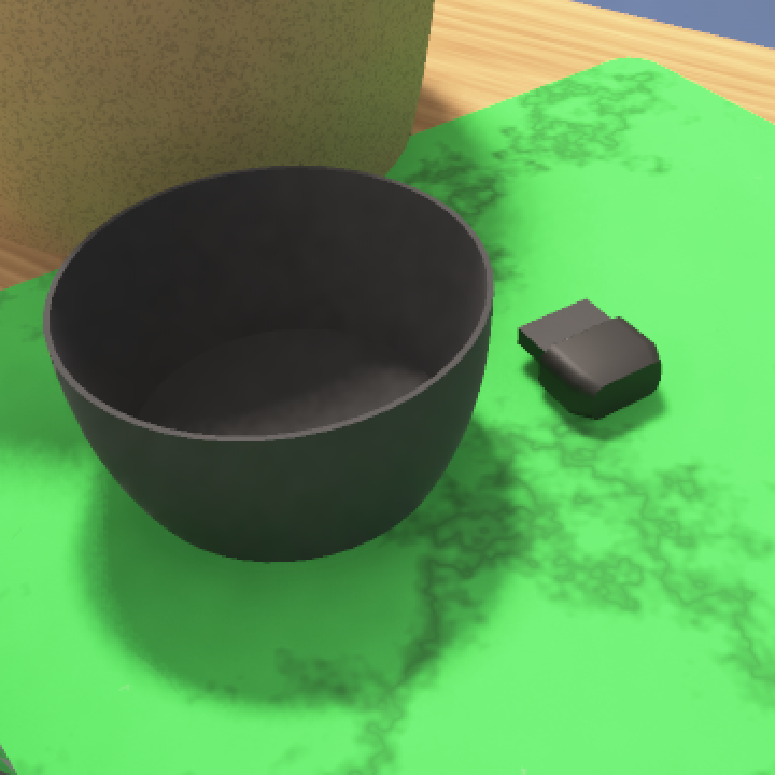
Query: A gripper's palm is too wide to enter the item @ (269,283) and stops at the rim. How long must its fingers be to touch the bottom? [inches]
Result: 2
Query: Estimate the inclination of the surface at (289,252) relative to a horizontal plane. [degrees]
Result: 79
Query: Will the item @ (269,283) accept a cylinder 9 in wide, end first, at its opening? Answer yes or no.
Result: no
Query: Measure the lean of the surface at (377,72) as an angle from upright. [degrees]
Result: 7
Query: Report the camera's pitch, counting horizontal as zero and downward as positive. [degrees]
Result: 42
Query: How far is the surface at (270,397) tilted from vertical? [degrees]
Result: 90
